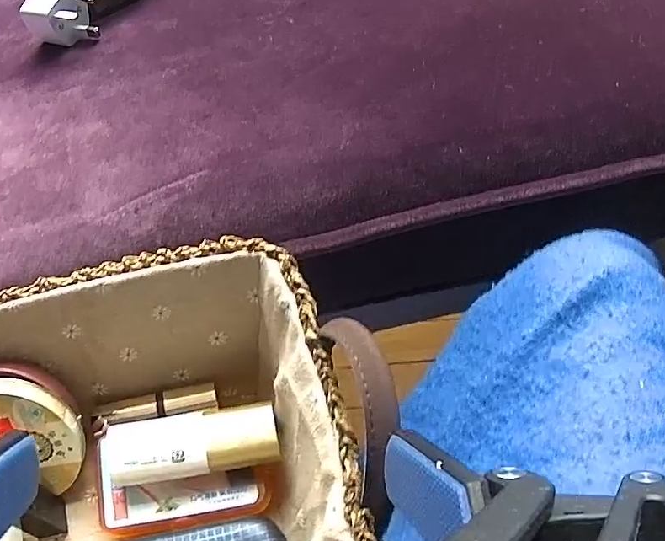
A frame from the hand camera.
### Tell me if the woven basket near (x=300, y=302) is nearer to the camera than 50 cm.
yes

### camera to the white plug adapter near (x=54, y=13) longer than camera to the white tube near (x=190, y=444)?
yes

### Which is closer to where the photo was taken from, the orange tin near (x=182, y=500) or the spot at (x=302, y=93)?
the orange tin near (x=182, y=500)

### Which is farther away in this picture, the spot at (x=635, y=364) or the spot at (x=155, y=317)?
the spot at (x=155, y=317)

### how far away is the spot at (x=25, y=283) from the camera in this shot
28.9 cm

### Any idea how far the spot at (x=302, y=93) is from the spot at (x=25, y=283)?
17.5 cm

